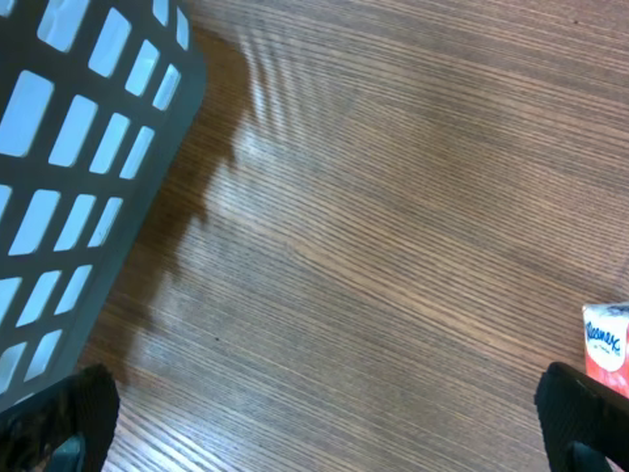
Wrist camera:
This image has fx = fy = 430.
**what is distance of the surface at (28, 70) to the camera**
Along the camera's viewing axis, the surface at (28, 70) is 12.8 centimetres out.

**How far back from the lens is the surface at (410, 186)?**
The surface at (410, 186) sits 23.0 centimetres from the camera.

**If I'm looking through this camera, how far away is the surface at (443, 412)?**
The camera sees the surface at (443, 412) at a depth of 22.2 centimetres.

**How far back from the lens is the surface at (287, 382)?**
Judging by eye, the surface at (287, 382) is 24.0 centimetres from the camera.

